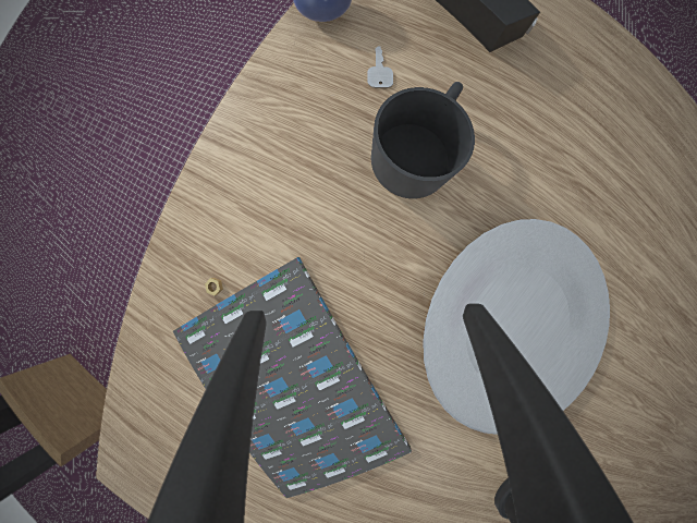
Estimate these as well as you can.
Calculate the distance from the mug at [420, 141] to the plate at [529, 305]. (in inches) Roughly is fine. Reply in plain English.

Around 8 inches.

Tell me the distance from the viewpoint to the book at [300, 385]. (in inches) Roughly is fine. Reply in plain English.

Close to 12 inches.

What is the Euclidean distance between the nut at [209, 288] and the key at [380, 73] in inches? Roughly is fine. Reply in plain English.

Around 11 inches, point to point.

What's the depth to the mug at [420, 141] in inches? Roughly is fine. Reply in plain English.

About 12 inches.

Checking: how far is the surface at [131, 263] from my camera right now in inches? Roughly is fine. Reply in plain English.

The surface at [131, 263] sits about 47 inches away.

